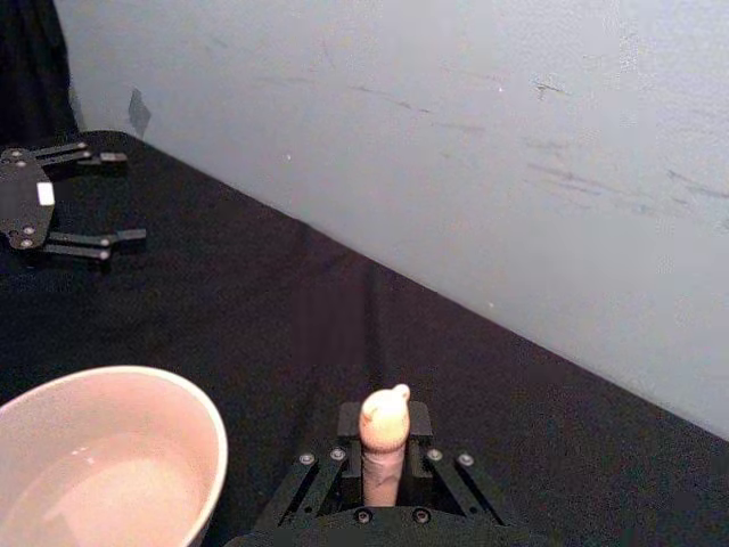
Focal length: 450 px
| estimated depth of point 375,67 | 0.43 metres |
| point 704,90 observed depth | 0.29 metres |
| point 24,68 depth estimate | 0.75 metres |
